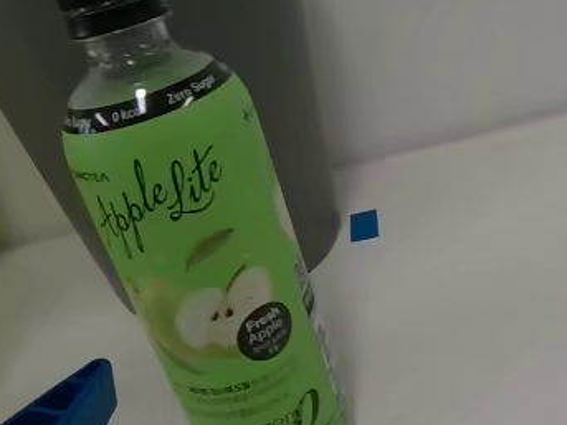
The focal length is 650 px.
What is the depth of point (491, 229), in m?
0.399
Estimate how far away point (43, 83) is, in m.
0.309
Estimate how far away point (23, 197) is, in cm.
53.2
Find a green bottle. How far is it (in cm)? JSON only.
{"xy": [177, 172], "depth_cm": 19.3}
